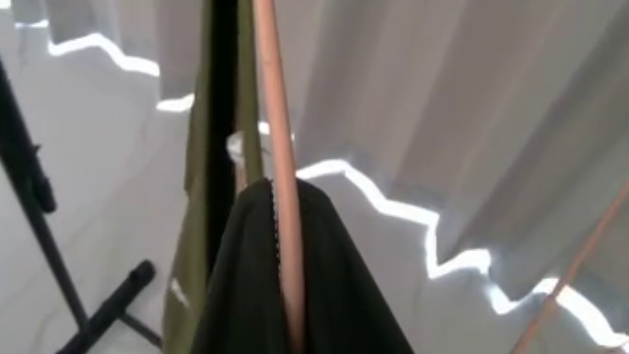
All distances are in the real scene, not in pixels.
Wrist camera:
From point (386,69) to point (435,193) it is 0.33 metres.
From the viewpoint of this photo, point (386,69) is 1.17 metres away.
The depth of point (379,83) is 1.21 metres.
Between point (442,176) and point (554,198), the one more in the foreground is point (554,198).
